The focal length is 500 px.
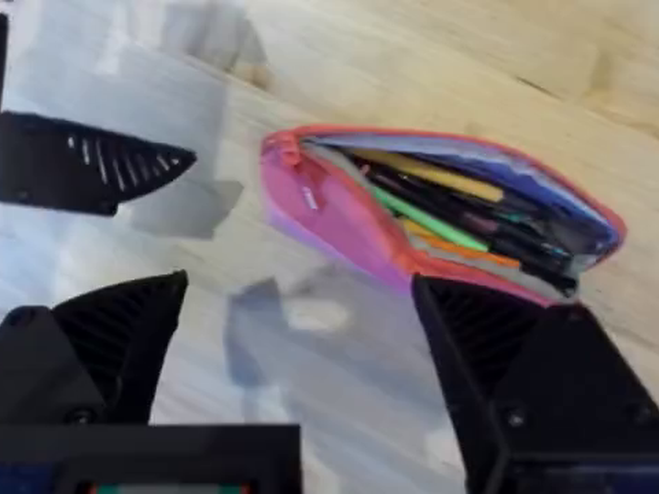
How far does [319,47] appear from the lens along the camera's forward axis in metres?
0.39

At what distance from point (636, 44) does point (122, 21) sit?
0.39 metres

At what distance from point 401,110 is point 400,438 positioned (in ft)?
0.79

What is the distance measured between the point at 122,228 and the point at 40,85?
0.451 ft

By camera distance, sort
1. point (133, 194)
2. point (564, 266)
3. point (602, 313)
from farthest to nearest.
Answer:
point (602, 313) → point (564, 266) → point (133, 194)

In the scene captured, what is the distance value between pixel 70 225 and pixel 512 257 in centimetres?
32.4

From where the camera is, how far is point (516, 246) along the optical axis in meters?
0.33

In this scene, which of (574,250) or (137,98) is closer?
(574,250)

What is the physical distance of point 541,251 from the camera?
328 millimetres

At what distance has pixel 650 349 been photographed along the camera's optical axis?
36.4cm

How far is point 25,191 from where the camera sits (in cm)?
21.1

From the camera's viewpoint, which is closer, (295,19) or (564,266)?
(564,266)

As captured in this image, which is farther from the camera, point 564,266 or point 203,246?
point 203,246

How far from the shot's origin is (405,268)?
301 mm

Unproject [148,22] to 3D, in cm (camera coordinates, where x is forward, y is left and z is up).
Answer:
(39.0, 14.4, 18.0)

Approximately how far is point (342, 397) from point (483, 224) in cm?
15.8

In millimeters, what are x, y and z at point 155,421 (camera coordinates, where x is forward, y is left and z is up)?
(372, 131, -132)

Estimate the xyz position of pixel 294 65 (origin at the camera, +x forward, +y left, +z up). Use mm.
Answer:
(385, 27, 140)

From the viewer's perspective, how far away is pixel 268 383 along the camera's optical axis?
14.62 inches

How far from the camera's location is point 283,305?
374mm

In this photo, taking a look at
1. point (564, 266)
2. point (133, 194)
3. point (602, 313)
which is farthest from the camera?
point (602, 313)

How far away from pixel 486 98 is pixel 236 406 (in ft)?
0.96

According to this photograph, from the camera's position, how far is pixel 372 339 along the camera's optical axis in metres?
0.37
